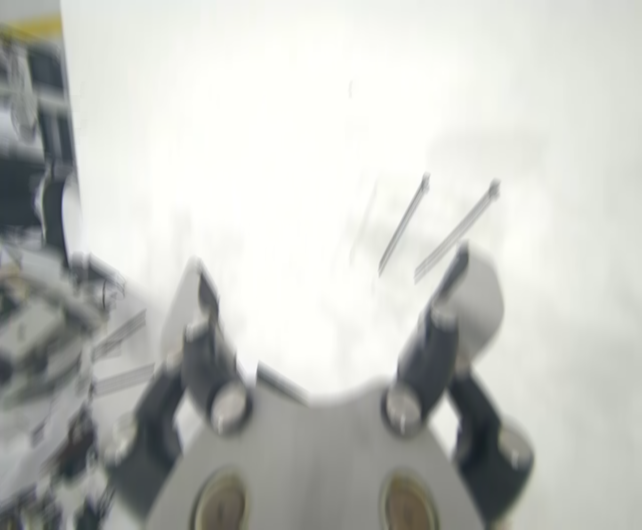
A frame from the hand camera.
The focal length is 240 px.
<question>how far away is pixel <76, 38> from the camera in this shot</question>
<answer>About 0.372 m.</answer>
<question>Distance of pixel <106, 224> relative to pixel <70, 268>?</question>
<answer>About 1.351 m.</answer>
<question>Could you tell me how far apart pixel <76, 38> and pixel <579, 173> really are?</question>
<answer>About 0.707 m.</answer>
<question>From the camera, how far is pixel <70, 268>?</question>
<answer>About 1.295 m.</answer>
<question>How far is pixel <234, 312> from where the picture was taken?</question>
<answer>About 0.328 m.</answer>
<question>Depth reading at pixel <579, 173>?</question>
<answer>About 0.155 m.</answer>
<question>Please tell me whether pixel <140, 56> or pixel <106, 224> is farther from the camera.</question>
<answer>Pixel <106, 224>.</answer>
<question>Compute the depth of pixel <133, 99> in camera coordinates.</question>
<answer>About 0.338 m.</answer>
